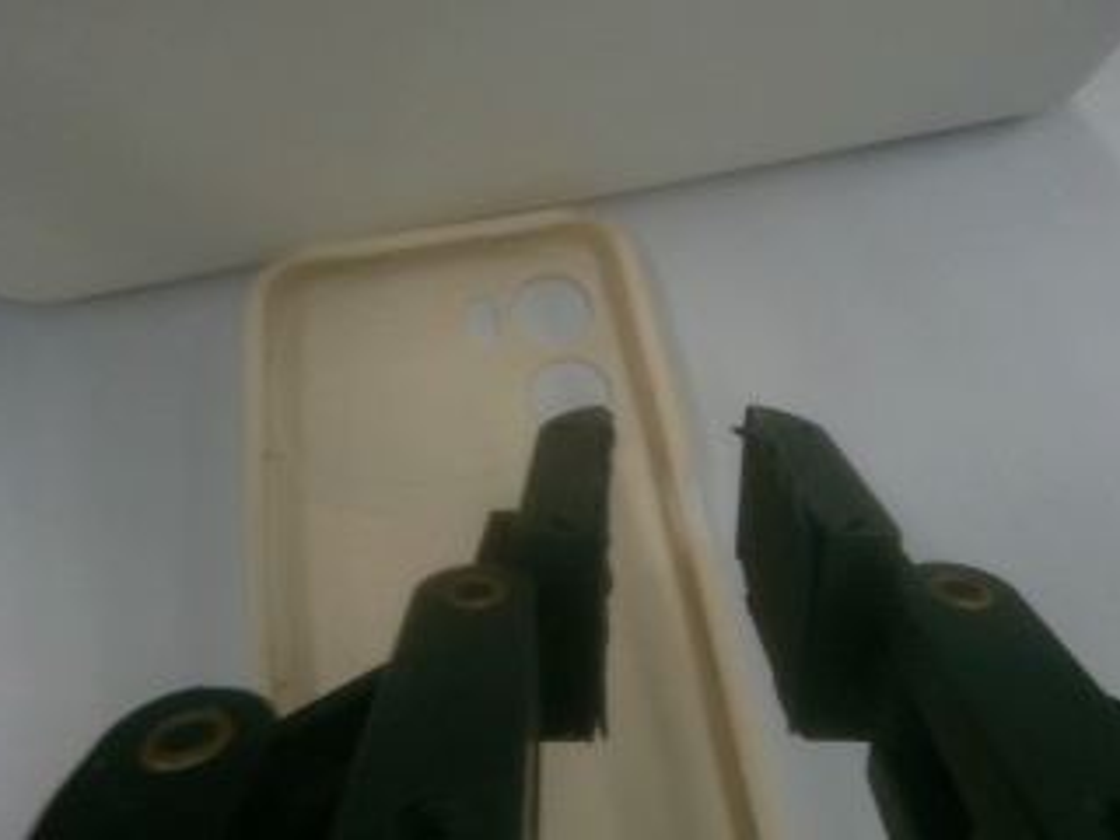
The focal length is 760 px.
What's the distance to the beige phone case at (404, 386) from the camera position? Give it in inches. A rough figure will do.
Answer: 6 in
